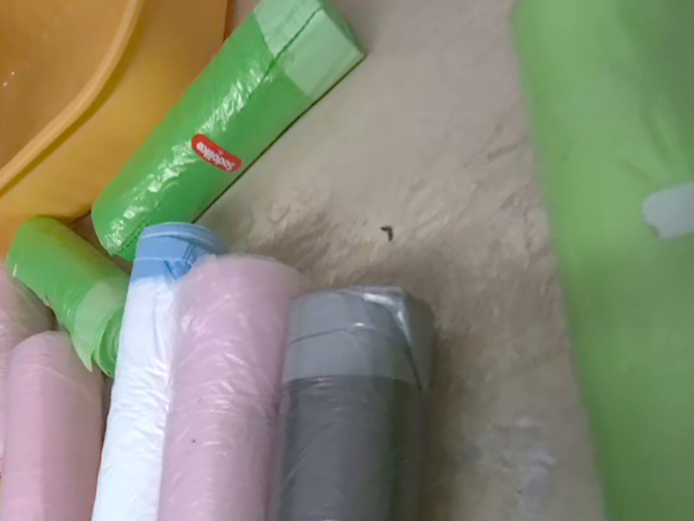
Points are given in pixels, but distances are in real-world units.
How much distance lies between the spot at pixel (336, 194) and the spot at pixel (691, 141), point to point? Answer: 0.143 metres
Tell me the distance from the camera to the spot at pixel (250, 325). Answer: 0.214 metres
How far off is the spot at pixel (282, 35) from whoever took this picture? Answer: 0.267 metres
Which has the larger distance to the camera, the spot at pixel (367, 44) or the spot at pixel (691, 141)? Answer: the spot at pixel (367, 44)
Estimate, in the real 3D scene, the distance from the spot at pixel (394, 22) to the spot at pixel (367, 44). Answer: 0.013 metres
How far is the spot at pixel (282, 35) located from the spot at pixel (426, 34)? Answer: 0.058 metres
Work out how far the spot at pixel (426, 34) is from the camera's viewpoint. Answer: 0.277 metres
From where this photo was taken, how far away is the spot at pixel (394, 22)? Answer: 0.290 metres
